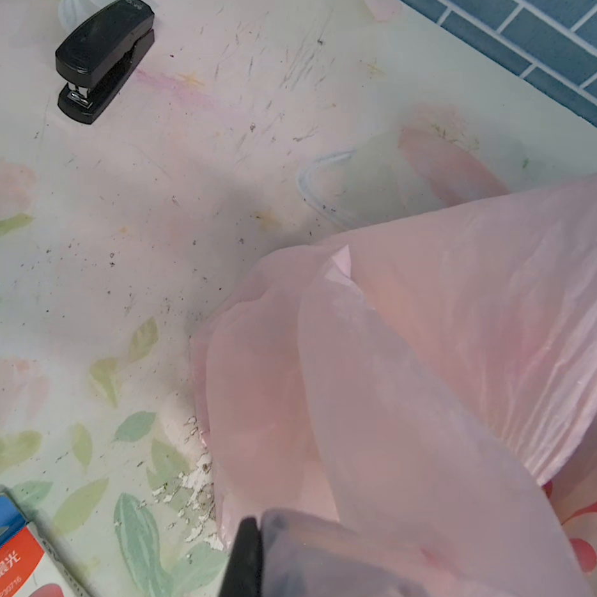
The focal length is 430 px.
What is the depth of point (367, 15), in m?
0.480
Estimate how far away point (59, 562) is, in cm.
24.9
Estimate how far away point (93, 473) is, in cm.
26.8
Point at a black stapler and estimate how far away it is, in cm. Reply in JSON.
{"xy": [98, 55], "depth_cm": 31.0}
